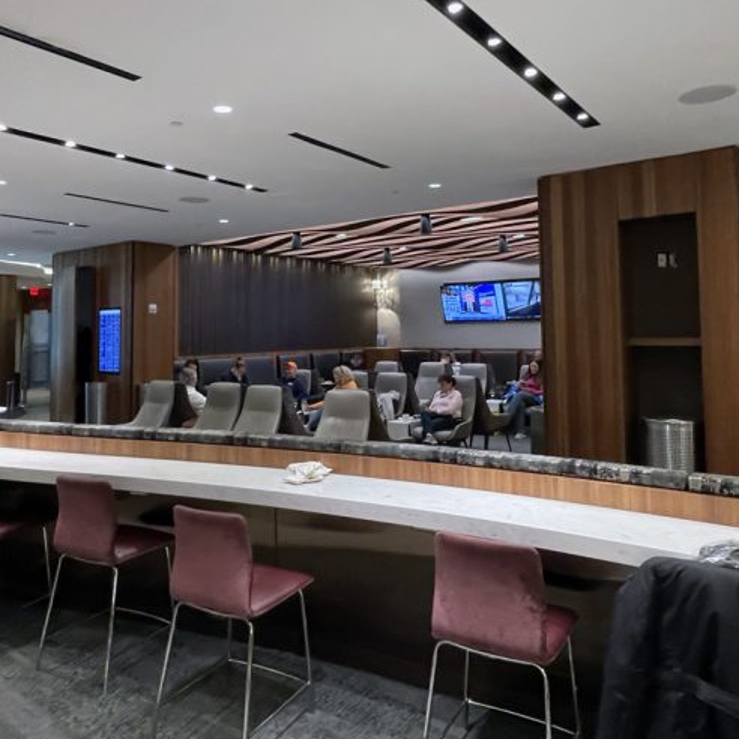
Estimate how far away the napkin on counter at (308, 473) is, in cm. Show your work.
Opposite edges: (283, 474), (331, 470)
True span ≈ 21.3 cm
Span in the image = √((331 - 283)² + (474 - 470)²) = 48 px
Focal length ≈ 630 px
Depth = focal length · true span / span in the image = 630 · 21.3 / 48 = 279.6 cm
